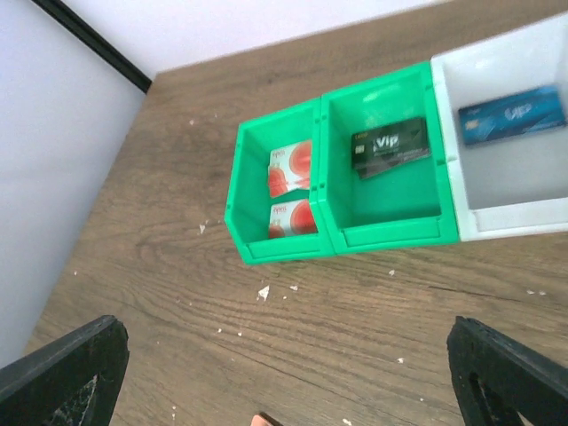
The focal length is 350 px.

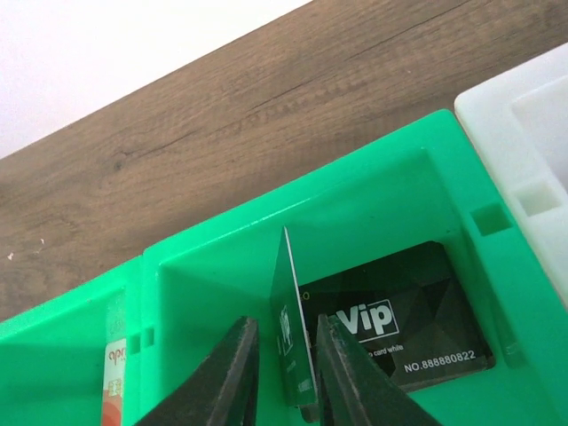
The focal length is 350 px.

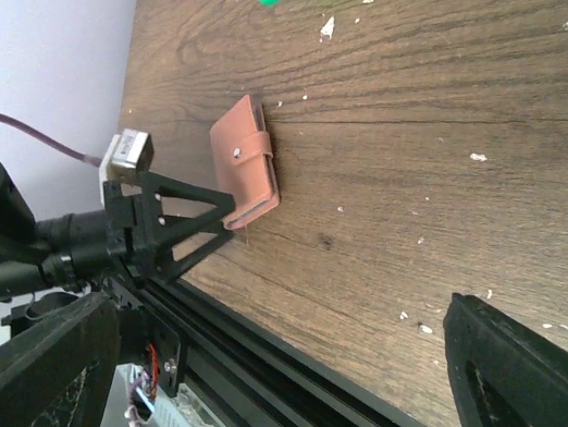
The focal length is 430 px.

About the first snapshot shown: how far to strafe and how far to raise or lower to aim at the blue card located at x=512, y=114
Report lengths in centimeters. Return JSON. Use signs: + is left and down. {"left_cm": -23.4, "down_cm": -1.4}
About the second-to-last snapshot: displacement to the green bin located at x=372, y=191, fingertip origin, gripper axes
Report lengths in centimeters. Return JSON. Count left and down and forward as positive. {"left_cm": -2.7, "down_cm": -3.0, "forward_cm": 3.3}
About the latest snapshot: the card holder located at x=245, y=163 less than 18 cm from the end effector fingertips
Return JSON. {"answer": false}
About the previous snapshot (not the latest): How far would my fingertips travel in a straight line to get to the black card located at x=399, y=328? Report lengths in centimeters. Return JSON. {"answer_cm": 7.5}
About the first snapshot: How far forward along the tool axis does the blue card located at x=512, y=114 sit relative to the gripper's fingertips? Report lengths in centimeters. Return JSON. {"answer_cm": 29.9}
